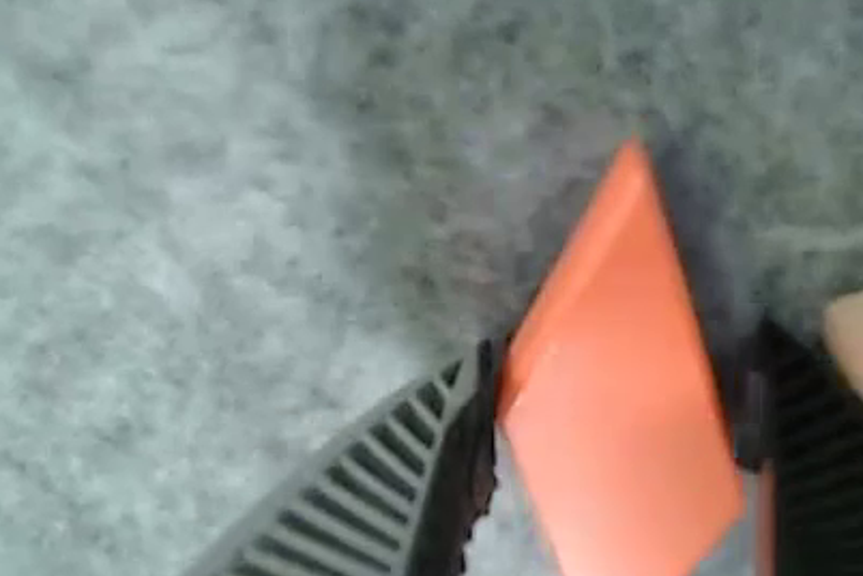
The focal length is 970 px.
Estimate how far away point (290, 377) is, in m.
0.12
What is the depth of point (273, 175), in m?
0.10
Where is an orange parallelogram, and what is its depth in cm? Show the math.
Position in the image: (619, 413)
Edge pixels: (504, 436), (712, 374)
Size in pixels = sqrt((712 - 504)^2 + (436 - 374)^2) = 217 px
Actual size: about 2.4 cm
Distance from the camera = focal length * actual size / size in pixels = 970 * 2.4 / 217 = 10.7 cm
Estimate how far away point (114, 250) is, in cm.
10.6
